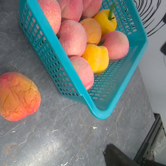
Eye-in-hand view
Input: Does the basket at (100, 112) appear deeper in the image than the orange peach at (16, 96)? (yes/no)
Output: Yes
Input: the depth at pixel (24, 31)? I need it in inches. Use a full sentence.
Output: Looking through the camera, pixel (24, 31) is about 8 in away.
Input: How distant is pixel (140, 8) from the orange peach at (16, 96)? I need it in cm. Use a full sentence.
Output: The direct distance between the orange peach at (16, 96) and pixel (140, 8) works out to 68 cm.
